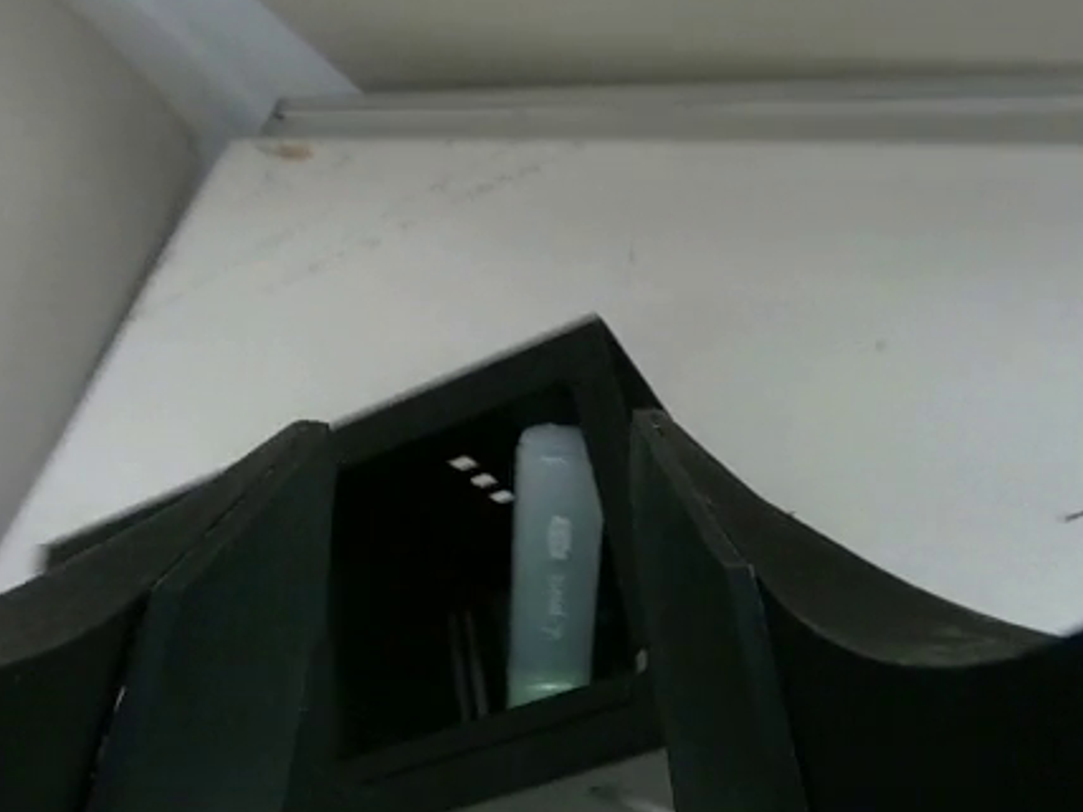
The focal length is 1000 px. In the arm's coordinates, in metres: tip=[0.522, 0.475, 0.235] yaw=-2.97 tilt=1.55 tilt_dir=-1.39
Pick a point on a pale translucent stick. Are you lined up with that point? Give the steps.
Pale translucent stick: at (552, 565)
Spot straight below the gripper: (792, 768)
Gap right in the image ≈ -0.033 m
Gap up in the image ≈ 0.030 m
Image right, in the arm's axes = (cos(yaw), sin(yaw)) = (cos(-2.97), sin(-2.97)) = (-0.985, -0.171)
Image up, in the arm's axes = (-sin(yaw), cos(yaw)) = (0.171, -0.985)
Move = gap right × image right + gap up × image up = -0.033 × (-0.985, -0.171) + 0.030 × (0.171, -0.985) = (0.038, -0.024) m
Target = tip + move = (0.522, 0.475) + (0.038, -0.024) = (0.560, 0.451) m
Length of the move = √(0.038² + (-0.024)²) = 0.045 m
Lined up (within 0.02 m)? 0.045 ≥ 0.02, so no
